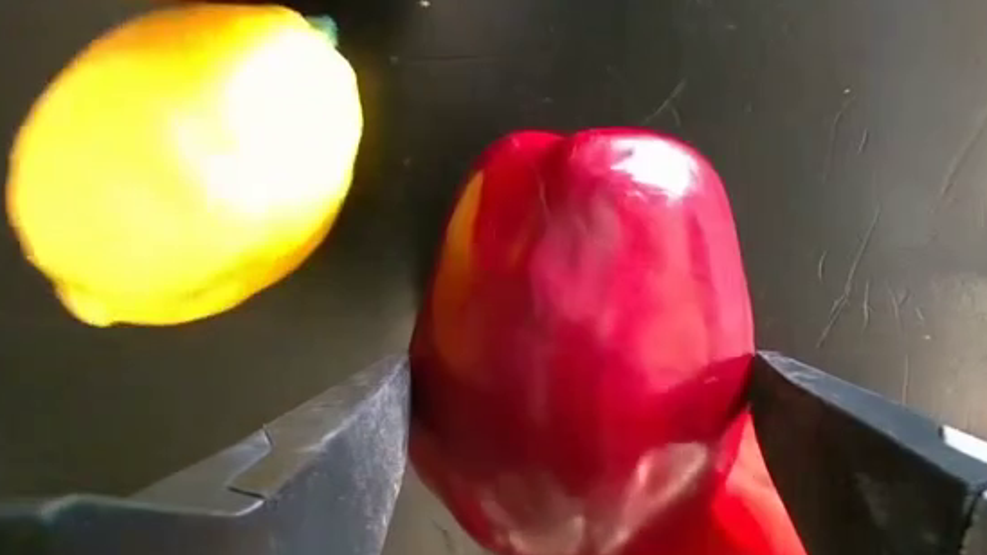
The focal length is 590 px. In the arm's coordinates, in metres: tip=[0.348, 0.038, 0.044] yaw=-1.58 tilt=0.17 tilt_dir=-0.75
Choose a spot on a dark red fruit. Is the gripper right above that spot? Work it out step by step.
Dark red fruit: pixel (577, 350)
Spot straight below the gripper: (592, 378)
Error right in the picture ≈ -0.004 m
Error up in the picture ≈ 0.008 m
Picture right, in the arm's axes = (cos(yaw), sin(yaw)) = (cos(-1.58), sin(-1.58)) = (-0.009, -1.000)
Picture up, in the arm's axes = (-sin(yaw), cos(yaw)) = (1.000, -0.009)
Move = error right × picture right + error up × picture up = -0.004 × (-0.009, -1.000) + 0.008 × (1.000, -0.009) = (0.008, 0.004) m
New position = tip + move = (0.348, 0.038) + (0.008, 0.004) = (0.356, 0.042) m
Length of the move = √(0.008² + 0.004²) = 0.009 m
Lined up (within 0.02 m)? 0.009 < 0.02, so yes
